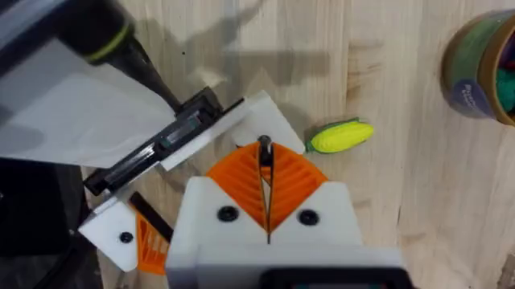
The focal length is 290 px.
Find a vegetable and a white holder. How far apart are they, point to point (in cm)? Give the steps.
Vegetable: at (340, 137), depth ≈ 37.9 cm
White holder: at (259, 120), depth ≈ 20.8 cm
Offset across the image ≈ 10.4 cm
Depth offset = 37.9 − 20.8 = 17.1 cm
Total distance = √(offset across the image² + depth offset²) = √(10.4² + 17.1²) = 20.0 cm
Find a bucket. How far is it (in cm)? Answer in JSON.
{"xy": [483, 65], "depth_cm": 31.2}
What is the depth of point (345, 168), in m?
0.42
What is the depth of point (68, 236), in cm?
140.4
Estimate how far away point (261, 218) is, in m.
0.13
